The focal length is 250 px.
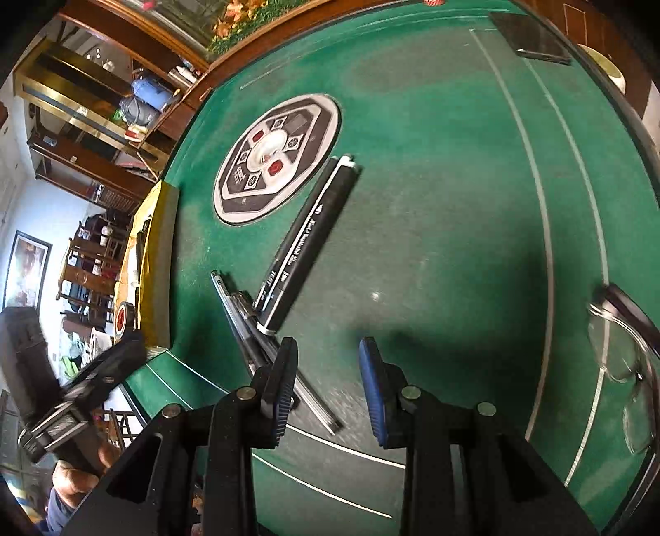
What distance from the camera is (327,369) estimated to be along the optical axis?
165 mm

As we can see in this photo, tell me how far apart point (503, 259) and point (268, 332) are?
0.169 m

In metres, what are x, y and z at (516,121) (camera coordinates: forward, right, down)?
(0.132, 0.151, -0.125)

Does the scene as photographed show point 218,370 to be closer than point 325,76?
Yes

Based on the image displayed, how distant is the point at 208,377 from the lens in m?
0.224

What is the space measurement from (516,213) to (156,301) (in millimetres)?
379

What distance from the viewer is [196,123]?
50.3 cm

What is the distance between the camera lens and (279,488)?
15.4cm

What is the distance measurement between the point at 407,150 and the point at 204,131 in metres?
0.474

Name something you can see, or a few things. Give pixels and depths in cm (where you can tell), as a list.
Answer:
- thick black marker (307, 243): 18.3 cm
- dark phone (529, 37)
- green felt table (433, 205): 15.6 cm
- round control panel (276, 158): 25.4 cm

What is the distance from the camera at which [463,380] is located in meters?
0.121

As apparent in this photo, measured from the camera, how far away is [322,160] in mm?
218

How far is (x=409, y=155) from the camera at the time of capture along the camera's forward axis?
175 millimetres

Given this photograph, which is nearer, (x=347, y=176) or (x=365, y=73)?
(x=347, y=176)

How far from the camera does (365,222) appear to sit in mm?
179

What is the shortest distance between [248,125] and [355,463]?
432 mm

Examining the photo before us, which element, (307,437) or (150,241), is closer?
(307,437)

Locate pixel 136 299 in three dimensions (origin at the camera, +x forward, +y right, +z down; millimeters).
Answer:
(323, -309, 36)
